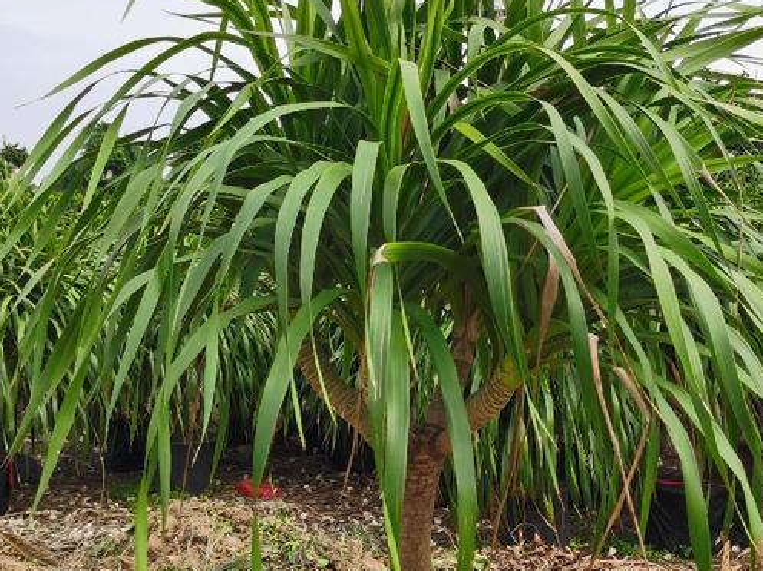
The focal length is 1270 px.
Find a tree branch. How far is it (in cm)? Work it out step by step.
Position in the image: (333, 389)
Endpoints: (301, 344), (367, 439)
Size in pixels = sqrt((367 - 301)^2 + (439 - 344)^2) = 116 px
Physical size: about 18.0 cm
Distance = focal length * physical size / size in pixels = 1270 * 18.0 / 116 = 197.1 cm
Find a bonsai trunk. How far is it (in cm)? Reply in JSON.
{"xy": [419, 482], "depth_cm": 197.5}
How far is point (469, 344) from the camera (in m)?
1.959
